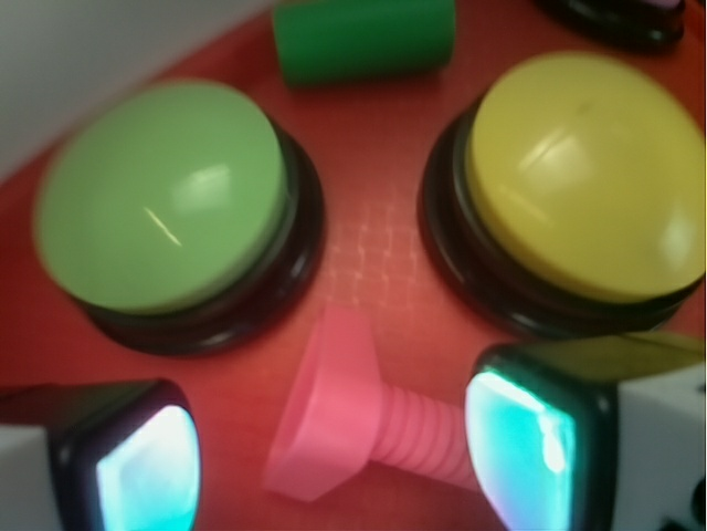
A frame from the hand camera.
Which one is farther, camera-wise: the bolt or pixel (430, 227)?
pixel (430, 227)
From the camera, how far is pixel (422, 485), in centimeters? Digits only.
9.7
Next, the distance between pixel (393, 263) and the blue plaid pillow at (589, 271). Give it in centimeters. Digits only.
Not found
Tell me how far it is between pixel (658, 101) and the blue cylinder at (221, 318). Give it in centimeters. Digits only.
Can't see any blue cylinder
